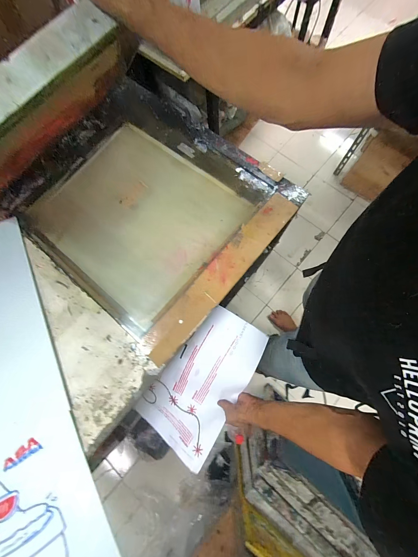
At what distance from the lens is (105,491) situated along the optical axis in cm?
107.7

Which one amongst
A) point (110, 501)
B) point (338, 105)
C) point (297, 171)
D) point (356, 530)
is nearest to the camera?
point (338, 105)

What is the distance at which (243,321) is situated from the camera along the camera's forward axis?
0.63m

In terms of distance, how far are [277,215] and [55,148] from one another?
0.64 m

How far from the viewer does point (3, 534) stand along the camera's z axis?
44.6 cm

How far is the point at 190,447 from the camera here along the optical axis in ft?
1.91

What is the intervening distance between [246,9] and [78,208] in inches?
35.96

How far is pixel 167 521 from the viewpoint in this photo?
104.8 cm

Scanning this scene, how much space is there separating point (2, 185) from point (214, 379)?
76.4 centimetres

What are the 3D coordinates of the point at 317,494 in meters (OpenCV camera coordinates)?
(0.316, 0.631, 0.648)

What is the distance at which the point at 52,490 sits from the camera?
0.47 m

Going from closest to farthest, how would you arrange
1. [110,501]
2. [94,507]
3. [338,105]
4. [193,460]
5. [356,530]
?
1. [338,105]
2. [94,507]
3. [193,460]
4. [356,530]
5. [110,501]

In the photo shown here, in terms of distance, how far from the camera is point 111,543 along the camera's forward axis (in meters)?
0.46

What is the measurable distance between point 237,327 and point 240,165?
0.45 metres

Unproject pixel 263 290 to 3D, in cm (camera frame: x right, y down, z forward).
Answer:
(32.1, 7.2, 131.6)

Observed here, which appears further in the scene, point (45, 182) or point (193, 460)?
point (45, 182)

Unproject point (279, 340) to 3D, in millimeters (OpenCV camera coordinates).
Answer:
(215, 191, 683)

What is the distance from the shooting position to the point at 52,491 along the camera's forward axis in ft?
1.53

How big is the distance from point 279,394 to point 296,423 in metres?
0.84

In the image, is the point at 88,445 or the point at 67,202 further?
the point at 67,202

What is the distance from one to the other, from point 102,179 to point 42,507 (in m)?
0.78

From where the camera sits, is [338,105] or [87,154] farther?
[87,154]

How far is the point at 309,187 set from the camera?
56.98 inches
